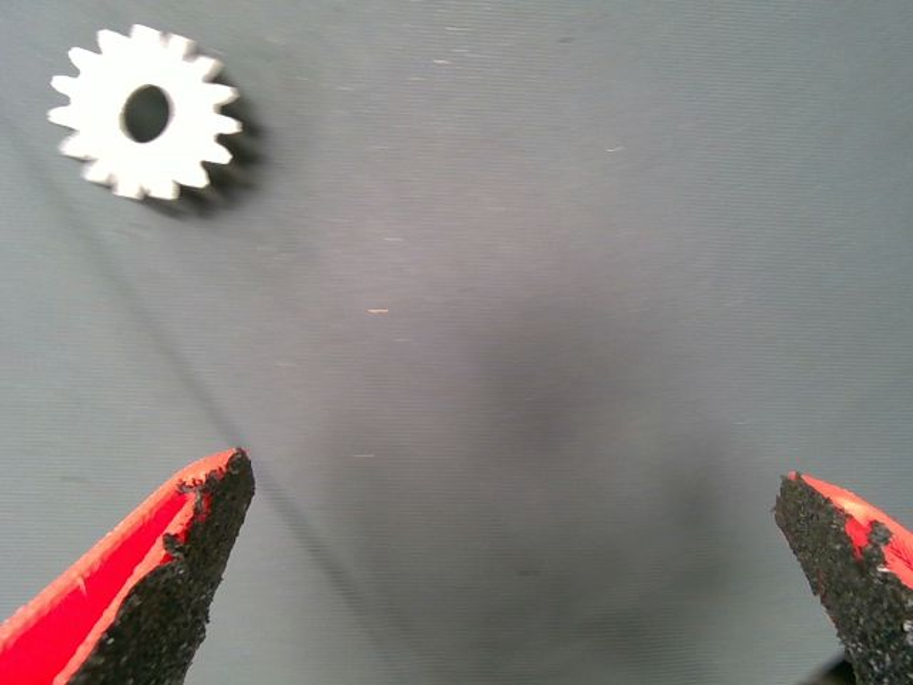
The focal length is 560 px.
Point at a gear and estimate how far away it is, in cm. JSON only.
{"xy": [147, 60], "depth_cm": 12.9}
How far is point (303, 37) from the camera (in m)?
0.15
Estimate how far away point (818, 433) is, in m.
0.17
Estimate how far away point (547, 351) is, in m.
0.16
